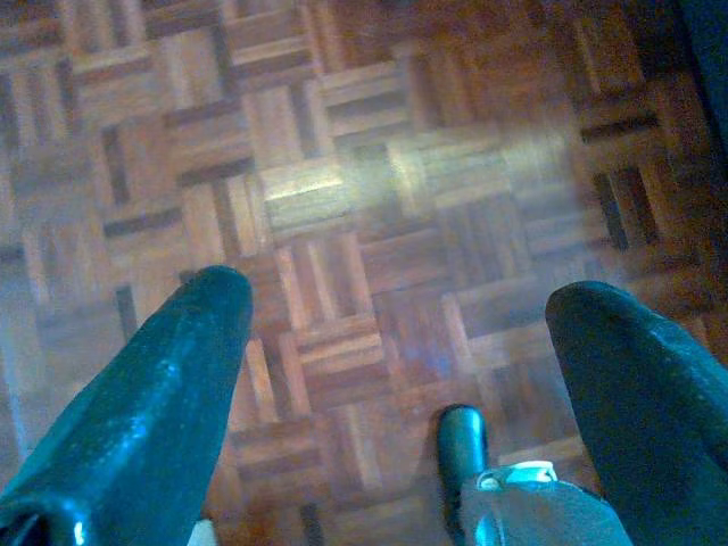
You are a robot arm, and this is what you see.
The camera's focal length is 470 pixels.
Using depth, how far is pixel (327, 530) from pixel (407, 48)? A rough figure will do. ~75 centimetres
In terms of distance to the camera, which is greater: pixel (407, 48) or pixel (644, 506)? The farther one is pixel (407, 48).
Tell me how far into the scene pixel (670, 228) sits, measured from the camera. A rough figure will do. About 70 centimetres from the camera.
Find the distance between pixel (253, 71) and pixel (670, 228). A rough figure will do. Somewhere around 70 centimetres.
From where this photo was taken, how far away is pixel (350, 405)? A rough figure will do. 68 centimetres.
In this picture, how far from the camera is pixel (253, 71)? A rough figure will do. It's 72 centimetres away.
How far from the camera would you say pixel (327, 530) is? A rough figure will do. It's 66 centimetres away.
From this vantage point, how far off is pixel (377, 196)? A rough figure will do. Somewhere near 70 centimetres.
